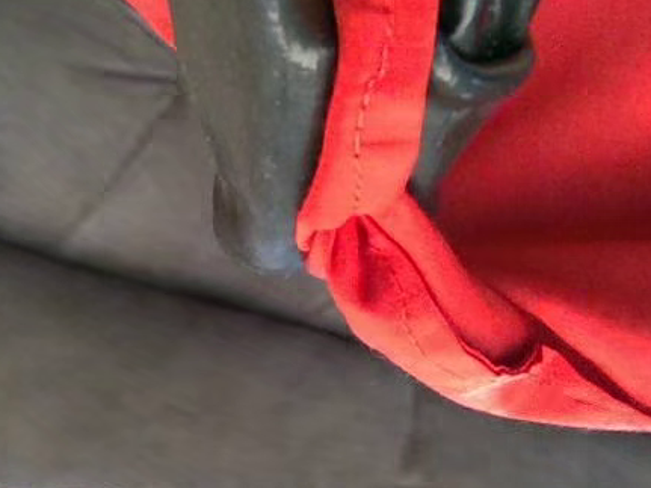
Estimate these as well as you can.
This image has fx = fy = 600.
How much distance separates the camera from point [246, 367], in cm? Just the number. 57.6
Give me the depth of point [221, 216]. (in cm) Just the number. 8.5
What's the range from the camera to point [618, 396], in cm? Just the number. 8.7
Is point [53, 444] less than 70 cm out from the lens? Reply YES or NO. YES
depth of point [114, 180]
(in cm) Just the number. 53.3
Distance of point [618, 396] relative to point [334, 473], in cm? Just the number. 58.2
